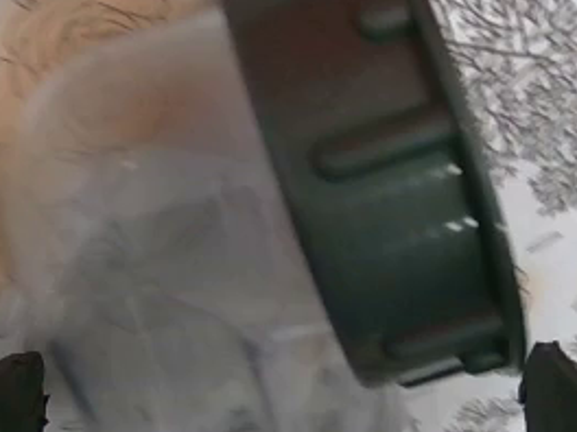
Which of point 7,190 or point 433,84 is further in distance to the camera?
point 7,190

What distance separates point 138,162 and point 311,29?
0.05 meters

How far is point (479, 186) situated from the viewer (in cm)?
8.7

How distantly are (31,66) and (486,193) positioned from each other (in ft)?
0.25

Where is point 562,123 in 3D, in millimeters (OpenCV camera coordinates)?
(53, -18, 166)

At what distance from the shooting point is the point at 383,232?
3.48 inches

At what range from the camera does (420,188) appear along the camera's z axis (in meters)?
0.09

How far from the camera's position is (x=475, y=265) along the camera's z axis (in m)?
0.09

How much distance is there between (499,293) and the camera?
0.09m

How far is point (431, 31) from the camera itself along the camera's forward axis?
8.6 cm

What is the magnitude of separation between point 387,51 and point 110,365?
82mm

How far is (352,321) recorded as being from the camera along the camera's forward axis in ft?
0.31

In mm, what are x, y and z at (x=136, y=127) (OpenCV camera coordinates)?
(-23, -13, 133)

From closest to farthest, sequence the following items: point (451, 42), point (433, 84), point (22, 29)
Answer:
point (433, 84) → point (22, 29) → point (451, 42)

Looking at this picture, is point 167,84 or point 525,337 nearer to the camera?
point 525,337

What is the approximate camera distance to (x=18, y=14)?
0.416 feet

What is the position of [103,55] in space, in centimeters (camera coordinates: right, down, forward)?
(-2.8, -2.4, 13.2)

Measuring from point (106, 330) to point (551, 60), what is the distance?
9.4 centimetres

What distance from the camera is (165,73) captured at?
13.2 cm

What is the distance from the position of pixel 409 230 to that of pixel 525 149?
85 mm

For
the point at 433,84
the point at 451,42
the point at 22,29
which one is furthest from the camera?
the point at 451,42

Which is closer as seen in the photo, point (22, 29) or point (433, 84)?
point (433, 84)
